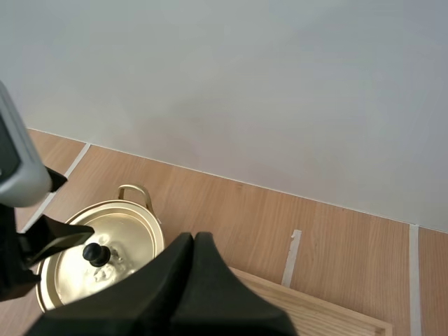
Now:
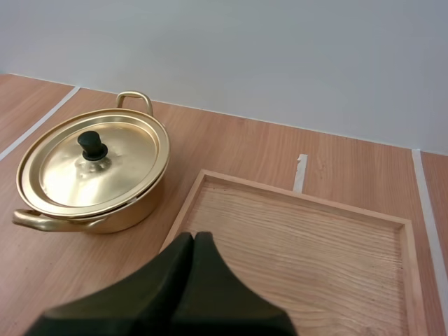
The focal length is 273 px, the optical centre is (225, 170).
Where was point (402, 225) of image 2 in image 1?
[383, 329]
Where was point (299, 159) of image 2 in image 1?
[293, 236]
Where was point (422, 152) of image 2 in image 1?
[420, 228]
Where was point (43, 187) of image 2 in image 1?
[58, 291]
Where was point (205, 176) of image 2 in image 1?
hidden
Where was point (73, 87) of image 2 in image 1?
[84, 143]
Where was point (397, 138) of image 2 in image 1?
[395, 215]
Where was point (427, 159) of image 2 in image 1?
[424, 238]
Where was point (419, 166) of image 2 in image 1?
[415, 247]
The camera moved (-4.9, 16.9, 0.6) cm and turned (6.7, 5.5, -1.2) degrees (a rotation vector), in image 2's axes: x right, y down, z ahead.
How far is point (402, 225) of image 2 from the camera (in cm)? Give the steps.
In image 1: (383, 329)
Lens distortion: small
Corrected for the turn = (383, 329) rotated by (-6.7, -5.5, 1.2) degrees = (357, 369)
Shift in y = 369 − 225 = 144 px
Pixels from centre = 369 − 170 = 199 px
Depth = (focal length × move down − pixels from centre × move ahead) ÷ shift = (273 × 16.9 − 199 × 0.6) ÷ 144 = (4613.7 − 119.4) ÷ 144 = 4494.3 ÷ 144 = 31.2 cm
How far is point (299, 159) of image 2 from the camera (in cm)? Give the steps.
In image 1: (293, 236)
Lens distortion: small
Corrected for the turn = (293, 236) rotated by (-6.7, -5.5, 1.2) degrees = (266, 271)
Shift in y = 271 − 159 = 112 px
Pixels from centre = 271 − 170 = 101 px
Depth = (focal length × move down − pixels from centre × move ahead) ÷ shift = (273 × 16.9 − 101 × 0.6) ÷ 112 = (4613.7 − 60.6) ÷ 112 = 4553.1 ÷ 112 = 40.7 cm
